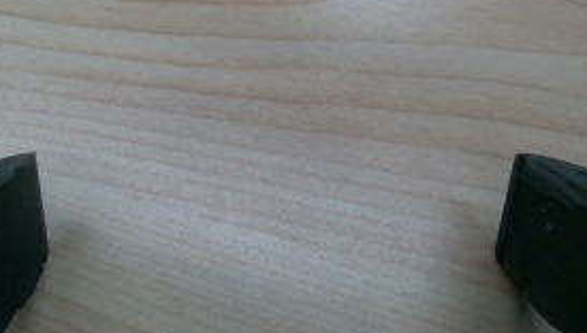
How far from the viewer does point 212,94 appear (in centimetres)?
11.3

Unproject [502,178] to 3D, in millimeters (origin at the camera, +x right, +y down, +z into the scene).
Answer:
(47, 2, 113)

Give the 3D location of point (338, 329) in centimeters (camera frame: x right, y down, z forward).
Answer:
(0.8, 3.2, 9.5)

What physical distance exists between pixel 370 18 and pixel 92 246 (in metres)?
0.092

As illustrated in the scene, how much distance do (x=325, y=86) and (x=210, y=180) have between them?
38mm

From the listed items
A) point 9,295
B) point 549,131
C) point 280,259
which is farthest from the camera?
point 549,131

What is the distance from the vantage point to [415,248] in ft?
0.340

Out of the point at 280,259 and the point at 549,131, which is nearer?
the point at 280,259

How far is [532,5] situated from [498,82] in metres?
0.030

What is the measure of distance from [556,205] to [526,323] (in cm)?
3.3

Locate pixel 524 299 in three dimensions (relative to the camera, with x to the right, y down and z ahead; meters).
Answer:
(0.046, 0.027, 0.102)

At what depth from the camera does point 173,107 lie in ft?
0.362

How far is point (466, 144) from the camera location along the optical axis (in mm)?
116

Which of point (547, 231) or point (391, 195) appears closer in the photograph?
point (547, 231)

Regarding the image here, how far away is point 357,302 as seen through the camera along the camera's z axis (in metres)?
0.098

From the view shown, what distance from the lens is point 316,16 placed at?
127 millimetres

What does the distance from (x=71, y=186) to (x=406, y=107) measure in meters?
0.082

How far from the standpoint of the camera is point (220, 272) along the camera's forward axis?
96mm

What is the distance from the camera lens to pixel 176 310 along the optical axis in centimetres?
9.2

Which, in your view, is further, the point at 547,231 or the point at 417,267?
the point at 417,267

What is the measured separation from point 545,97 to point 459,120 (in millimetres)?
24

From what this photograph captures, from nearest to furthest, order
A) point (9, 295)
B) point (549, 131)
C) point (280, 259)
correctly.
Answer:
point (9, 295)
point (280, 259)
point (549, 131)

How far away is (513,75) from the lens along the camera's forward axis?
0.126 meters
